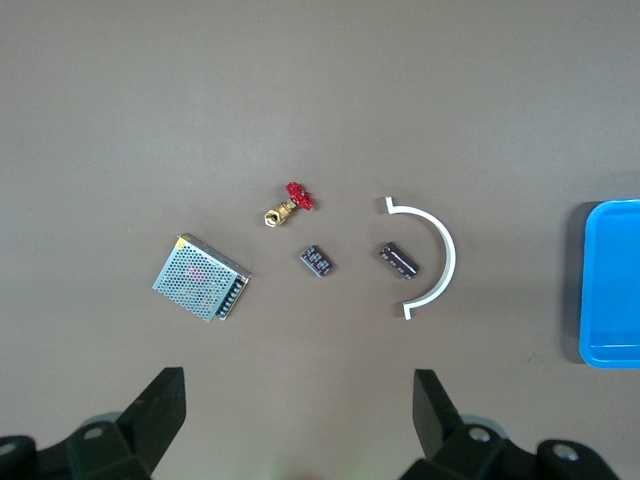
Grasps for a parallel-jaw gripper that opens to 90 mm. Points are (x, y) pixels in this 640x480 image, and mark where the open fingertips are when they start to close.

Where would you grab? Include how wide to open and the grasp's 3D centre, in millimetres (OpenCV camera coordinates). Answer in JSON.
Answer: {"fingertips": [[290, 204], [311, 187]], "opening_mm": 41, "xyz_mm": [-35, -76, 611]}

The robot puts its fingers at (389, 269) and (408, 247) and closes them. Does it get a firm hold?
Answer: Yes

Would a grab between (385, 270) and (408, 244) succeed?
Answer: Yes

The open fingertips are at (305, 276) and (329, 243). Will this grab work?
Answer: Yes

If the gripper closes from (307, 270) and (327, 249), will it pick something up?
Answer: Yes

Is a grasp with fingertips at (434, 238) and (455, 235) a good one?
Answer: Yes

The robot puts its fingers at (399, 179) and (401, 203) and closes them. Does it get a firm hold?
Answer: No

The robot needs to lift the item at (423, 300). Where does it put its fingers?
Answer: [[438, 250], [458, 247]]

